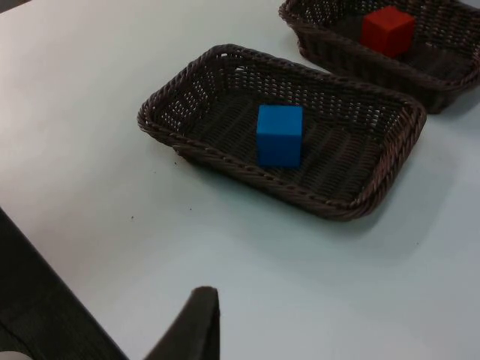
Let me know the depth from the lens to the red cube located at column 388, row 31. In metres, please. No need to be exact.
approx. 0.60 m
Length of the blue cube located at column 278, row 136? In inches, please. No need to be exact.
approx. 3 in
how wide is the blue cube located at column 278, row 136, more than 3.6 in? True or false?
false
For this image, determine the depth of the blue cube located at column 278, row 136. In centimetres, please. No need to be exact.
approx. 49 cm
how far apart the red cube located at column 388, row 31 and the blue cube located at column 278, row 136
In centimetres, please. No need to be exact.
approx. 24 cm
